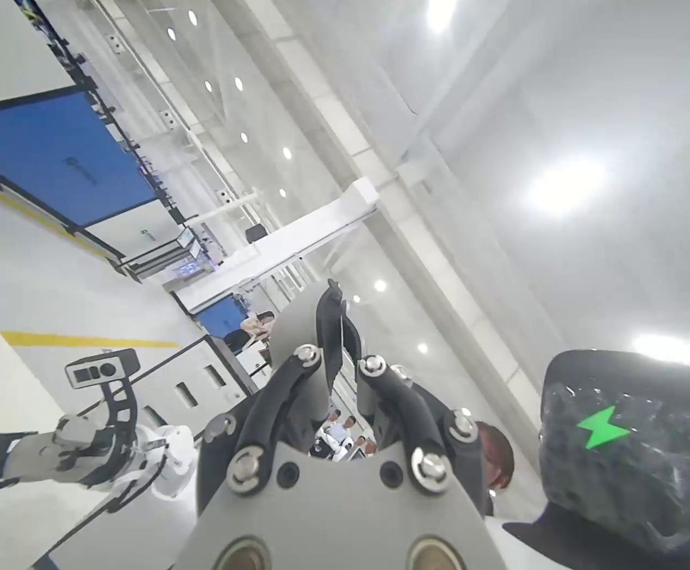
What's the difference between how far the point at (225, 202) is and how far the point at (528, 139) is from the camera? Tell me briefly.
Just about 8.4 ft.

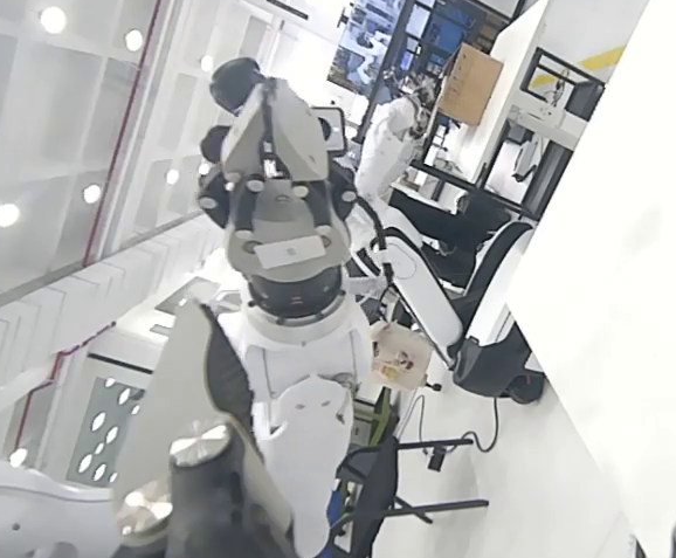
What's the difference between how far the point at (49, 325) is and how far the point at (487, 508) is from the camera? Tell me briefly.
Just about 11.0 ft.

